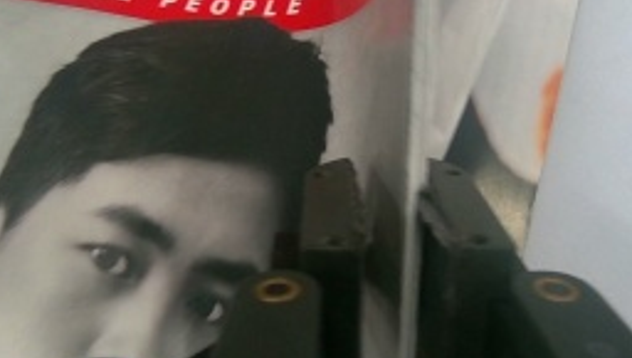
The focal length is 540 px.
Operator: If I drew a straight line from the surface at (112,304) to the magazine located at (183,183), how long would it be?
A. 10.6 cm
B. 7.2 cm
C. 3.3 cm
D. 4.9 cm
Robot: C. 3.3 cm
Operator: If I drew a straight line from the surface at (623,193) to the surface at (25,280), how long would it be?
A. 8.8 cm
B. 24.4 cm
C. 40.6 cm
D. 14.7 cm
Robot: D. 14.7 cm
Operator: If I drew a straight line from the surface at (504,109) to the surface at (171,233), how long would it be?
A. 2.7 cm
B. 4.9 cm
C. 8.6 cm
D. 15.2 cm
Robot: C. 8.6 cm
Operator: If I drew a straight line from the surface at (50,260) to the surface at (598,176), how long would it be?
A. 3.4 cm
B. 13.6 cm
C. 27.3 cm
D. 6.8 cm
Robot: B. 13.6 cm
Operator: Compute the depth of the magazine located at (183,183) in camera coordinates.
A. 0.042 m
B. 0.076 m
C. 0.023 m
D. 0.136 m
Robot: D. 0.136 m
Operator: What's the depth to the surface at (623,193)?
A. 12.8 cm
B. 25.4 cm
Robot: A. 12.8 cm
